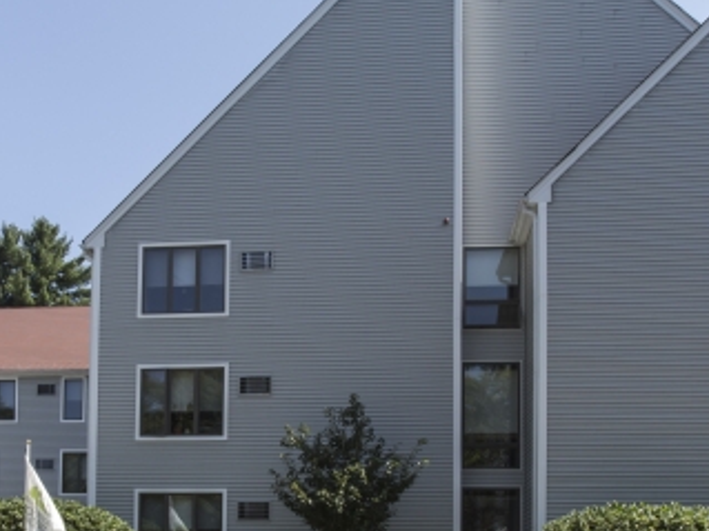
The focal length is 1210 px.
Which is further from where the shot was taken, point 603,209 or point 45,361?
point 45,361

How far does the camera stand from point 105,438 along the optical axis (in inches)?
1052

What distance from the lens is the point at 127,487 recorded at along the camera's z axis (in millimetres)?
26497

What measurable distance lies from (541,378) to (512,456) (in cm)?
335

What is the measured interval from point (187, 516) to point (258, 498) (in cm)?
168

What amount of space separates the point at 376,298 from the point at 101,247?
6.37 metres

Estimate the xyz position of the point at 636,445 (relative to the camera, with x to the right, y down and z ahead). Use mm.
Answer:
(5318, 3390, 22470)

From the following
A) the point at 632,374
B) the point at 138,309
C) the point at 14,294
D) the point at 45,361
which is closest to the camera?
the point at 632,374

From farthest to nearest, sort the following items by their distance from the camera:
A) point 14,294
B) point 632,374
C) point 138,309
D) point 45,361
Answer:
point 14,294 → point 45,361 → point 138,309 → point 632,374

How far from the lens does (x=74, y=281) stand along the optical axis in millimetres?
70629

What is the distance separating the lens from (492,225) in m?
26.3

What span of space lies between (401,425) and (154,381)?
564 centimetres

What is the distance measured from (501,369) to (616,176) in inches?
201

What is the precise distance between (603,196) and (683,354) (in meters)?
3.40

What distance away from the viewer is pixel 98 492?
26.6 m

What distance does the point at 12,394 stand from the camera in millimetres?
40586

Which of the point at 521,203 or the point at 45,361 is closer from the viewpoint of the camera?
the point at 521,203

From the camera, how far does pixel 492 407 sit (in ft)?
84.7

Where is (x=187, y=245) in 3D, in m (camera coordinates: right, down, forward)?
(-3.65, -0.43, 26.89)

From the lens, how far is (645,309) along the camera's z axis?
22864mm

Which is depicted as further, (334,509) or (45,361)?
(45,361)

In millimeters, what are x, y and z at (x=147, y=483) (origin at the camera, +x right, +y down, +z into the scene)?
(-4472, 4736, 26400)

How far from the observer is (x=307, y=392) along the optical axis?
1015 inches
